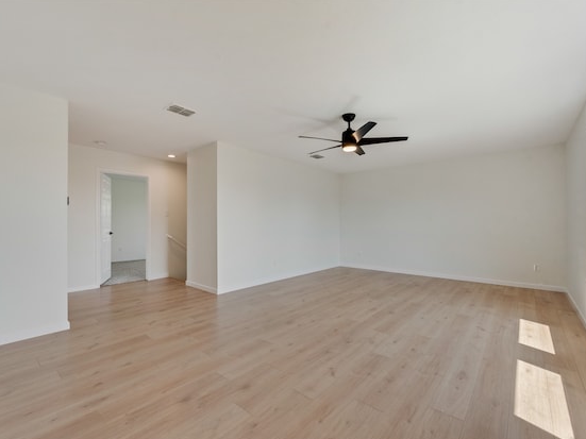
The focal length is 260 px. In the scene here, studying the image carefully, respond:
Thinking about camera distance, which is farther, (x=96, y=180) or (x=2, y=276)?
(x=96, y=180)

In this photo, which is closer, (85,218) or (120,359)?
(120,359)

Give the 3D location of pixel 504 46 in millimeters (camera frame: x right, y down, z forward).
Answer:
(1703, -1390, 2012)

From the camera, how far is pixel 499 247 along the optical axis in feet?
16.4

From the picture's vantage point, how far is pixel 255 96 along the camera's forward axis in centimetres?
293

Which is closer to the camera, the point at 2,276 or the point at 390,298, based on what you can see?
the point at 2,276

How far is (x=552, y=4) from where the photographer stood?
1.64 m

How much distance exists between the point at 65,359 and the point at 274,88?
3.30 metres

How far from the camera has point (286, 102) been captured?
3061 mm

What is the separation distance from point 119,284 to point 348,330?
485 centimetres

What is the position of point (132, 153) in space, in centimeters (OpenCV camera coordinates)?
(-329, -135, 549)

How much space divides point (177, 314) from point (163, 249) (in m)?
2.84

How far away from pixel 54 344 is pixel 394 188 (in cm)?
659

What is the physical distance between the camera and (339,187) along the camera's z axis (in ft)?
24.9

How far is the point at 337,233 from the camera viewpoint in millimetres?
7543

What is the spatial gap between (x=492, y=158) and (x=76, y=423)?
273 inches

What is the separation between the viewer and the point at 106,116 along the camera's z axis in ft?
11.8

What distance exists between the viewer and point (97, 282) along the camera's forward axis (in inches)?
201

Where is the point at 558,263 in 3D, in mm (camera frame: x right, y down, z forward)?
(4814, 789, 4436)

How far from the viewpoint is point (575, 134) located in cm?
355

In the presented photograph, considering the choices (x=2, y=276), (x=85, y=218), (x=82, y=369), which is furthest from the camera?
(x=85, y=218)

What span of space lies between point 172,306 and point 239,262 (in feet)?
4.48

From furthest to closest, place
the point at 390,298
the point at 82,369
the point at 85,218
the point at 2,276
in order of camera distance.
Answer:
the point at 85,218 > the point at 390,298 > the point at 2,276 > the point at 82,369
